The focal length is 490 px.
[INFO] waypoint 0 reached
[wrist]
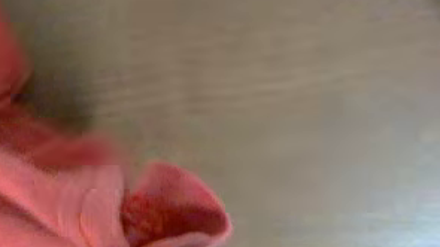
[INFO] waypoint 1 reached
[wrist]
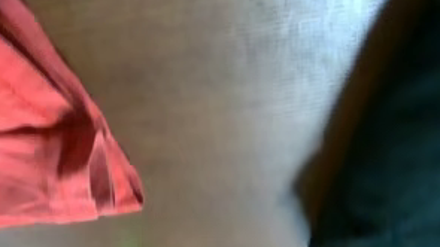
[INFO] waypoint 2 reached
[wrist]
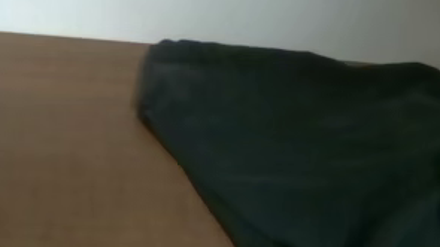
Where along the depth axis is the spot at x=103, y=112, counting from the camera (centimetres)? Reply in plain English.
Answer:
The spot at x=103, y=112 has a depth from the camera of 46.1 cm.
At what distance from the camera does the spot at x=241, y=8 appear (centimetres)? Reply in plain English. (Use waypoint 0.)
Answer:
The depth of the spot at x=241, y=8 is 29.3 cm.
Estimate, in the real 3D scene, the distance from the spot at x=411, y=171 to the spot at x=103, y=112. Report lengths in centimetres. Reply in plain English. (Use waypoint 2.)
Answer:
In the real scene, the spot at x=411, y=171 and the spot at x=103, y=112 are separated by 26.4 cm, point to point.
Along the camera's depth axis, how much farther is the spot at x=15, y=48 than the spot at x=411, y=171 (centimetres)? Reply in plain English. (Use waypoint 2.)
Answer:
The range offset of the spot at x=15, y=48 beyond the spot at x=411, y=171 is 15.1 cm.
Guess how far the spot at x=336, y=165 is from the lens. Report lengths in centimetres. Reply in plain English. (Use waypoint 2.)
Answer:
The depth of the spot at x=336, y=165 is 42.6 cm.
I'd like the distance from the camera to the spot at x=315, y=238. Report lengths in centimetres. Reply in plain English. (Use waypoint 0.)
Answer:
Looking through the camera, the spot at x=315, y=238 is about 30.1 cm away.
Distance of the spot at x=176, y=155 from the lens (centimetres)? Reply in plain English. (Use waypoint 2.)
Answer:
The distance from the camera to the spot at x=176, y=155 is 41.7 cm.
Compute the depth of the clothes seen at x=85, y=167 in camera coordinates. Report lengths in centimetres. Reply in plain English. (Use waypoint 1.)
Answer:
The camera sees the clothes seen at x=85, y=167 at a depth of 14.9 cm.
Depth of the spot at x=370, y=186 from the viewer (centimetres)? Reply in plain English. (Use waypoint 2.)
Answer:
The estimated depth of the spot at x=370, y=186 from the camera is 39.3 cm.
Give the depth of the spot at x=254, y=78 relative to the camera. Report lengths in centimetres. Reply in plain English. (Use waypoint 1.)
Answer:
In camera coordinates, the spot at x=254, y=78 has a depth of 15.1 cm.
